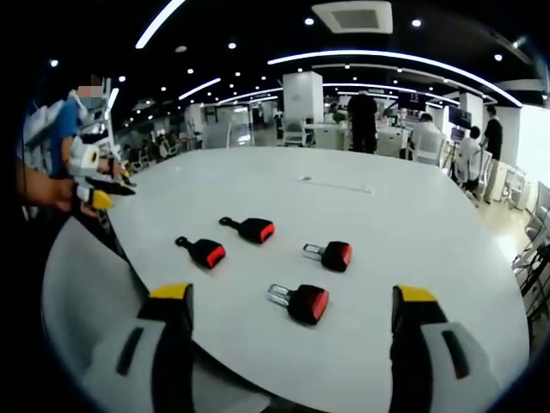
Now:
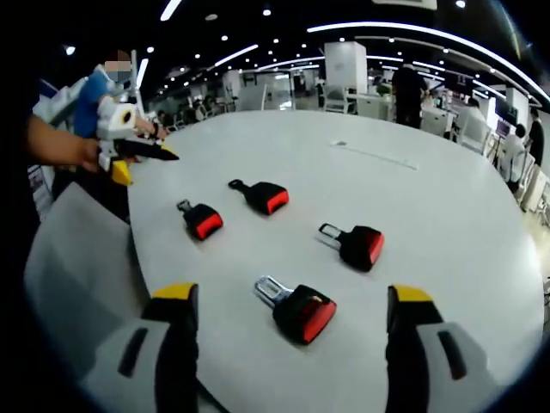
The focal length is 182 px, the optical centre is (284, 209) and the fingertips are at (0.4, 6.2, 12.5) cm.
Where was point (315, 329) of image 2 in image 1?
[320, 310]
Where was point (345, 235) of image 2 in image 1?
[322, 249]
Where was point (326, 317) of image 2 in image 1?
[324, 301]
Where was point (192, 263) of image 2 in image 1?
[207, 286]
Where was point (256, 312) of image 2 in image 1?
[270, 311]
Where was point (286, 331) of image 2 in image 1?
[298, 318]
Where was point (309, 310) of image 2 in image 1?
[312, 298]
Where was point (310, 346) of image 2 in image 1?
[317, 324]
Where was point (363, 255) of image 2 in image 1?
[339, 261]
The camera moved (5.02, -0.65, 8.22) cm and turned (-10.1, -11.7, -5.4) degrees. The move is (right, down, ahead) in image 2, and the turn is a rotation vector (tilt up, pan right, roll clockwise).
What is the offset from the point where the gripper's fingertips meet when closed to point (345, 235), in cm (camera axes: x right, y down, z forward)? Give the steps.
Same point in image 1: (322, 249)
Lens distortion: small
Corrected for the turn = (322, 249) rotated by (10.1, 11.7, 5.4) degrees = (359, 223)
Disparity in x = 359 - 345 = 14 px
Pixels from centre = 359 - 284 = 75 px
Depth = (focal length * move right - pixels from centre * move ahead) / disparity = (182 * 5.02 - 75 * 8.22) / 14 = (913.64 - 616.5) / 14 = 297.14 / 14 = 21.2 cm
Right of the camera ~ 7.4 cm
Down from the camera ~ 3.2 cm
From the fingertips = (right, down, depth) - fingertips = (7.4, 3.2, 21.2) - (0.4, 6.2, 12.5) = (7.0, -3.0, 8.7) cm
Between the fingers? no
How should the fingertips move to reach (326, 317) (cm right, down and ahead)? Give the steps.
Same point in image 1: (324, 301)
Lens distortion: large, but it mostly cancels out here
Corrected for the turn = (324, 301) rotated by (10.1, 11.7, 5.4) degrees = (353, 273)
Disparity in y = 273 - 317 = -44 px
Pixels from centre = 273 - 209 = 64 px
Depth = (focal length * move down - pixels from centre * move ahead) / disparity = (182 * (-0.65) - 64 * 8.22) / (-44) = (-118.3 - 526.08) / (-44) = -644.38 / (-44) = 14.6 cm
Right of the camera ~ 4.0 cm
Down from the camera ~ 10.1 cm
From the fingertips = (right, down, depth) - fingertips = (4.0, 10.1, 14.6) - (0.4, 6.2, 12.5) = (3.6, 3.9, 2.1) cm
Between the fingers? no
